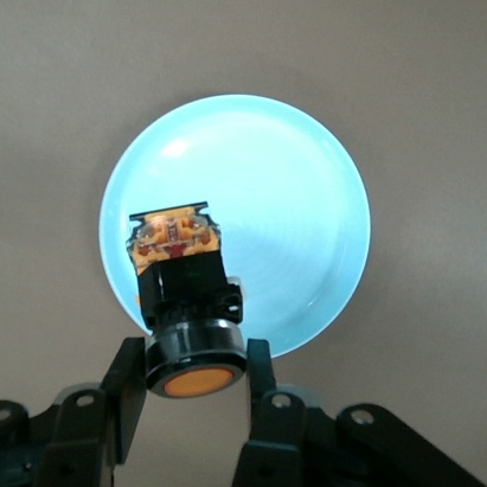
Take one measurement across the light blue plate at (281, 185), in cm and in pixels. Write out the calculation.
Actual span ≈ 18.4 cm
Opposite edges: (105, 194), (367, 246)
Span in the image = √((367 - 105)² + (246 - 194)²) = 267 px
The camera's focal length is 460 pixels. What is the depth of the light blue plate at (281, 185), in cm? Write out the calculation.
Distance = focal length × actual span / span in the image = 460 × 18.4 / 267 = 31.7 cm
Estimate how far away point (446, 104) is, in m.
0.33
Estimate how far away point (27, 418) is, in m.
0.11
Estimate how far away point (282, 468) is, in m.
0.09
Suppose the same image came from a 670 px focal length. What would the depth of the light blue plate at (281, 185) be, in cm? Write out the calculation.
Distance = focal length × actual span / span in the image = 670 × 18.4 / 267 = 46.2 cm
